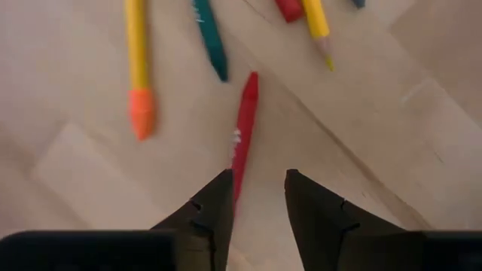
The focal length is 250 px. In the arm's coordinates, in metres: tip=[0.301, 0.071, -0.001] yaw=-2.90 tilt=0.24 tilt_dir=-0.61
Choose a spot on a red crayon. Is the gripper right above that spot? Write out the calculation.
Red crayon: at (246, 113)
Where the gripper would land: (264, 171)
Offset right in the picture ~ -0.009 m
Offset up in the picture ~ 0.028 m
Picture right, in the arm's axes = (cos(yaw), sin(yaw)) = (cos(-2.90), sin(-2.90)) = (-0.971, -0.239)
Picture up, in the arm's axes = (-sin(yaw), cos(yaw)) = (0.239, -0.971)
Move = offset right * picture right + offset up * picture up = -0.009 * (-0.971, -0.239) + 0.028 * (0.239, -0.971) = (0.015, -0.025) m
Target = tip + move = (0.301, 0.071) + (0.015, -0.025) = (0.316, 0.046) m
Distance to move = sqrt(0.015**2 + (-0.025)**2) = 0.029 m
Lined up (within 0.02 m)? 0.029 >= 0.02, so no
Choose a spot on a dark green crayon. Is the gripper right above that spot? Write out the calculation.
Dark green crayon: at (205, 17)
Where the gripper would land: (264, 171)
Offset right in the picture ~ -0.026 m
Offset up in the picture ~ 0.069 m
Picture right, in the arm's axes = (cos(yaw), sin(yaw)) = (cos(-2.90), sin(-2.90)) = (-0.971, -0.239)
Picture up, in the arm's axes = (-sin(yaw), cos(yaw)) = (0.239, -0.971)
Move = offset right * picture right + offset up * picture up = -0.026 * (-0.971, -0.239) + 0.069 * (0.239, -0.971) = (0.042, -0.061) m
Target = tip + move = (0.301, 0.071) + (0.042, -0.061) = (0.343, 0.010) m
Distance to move = sqrt(0.042**2 + (-0.061)**2) = 0.074 m
Lined up (within 0.02 m)? 0.074 >= 0.02, so no
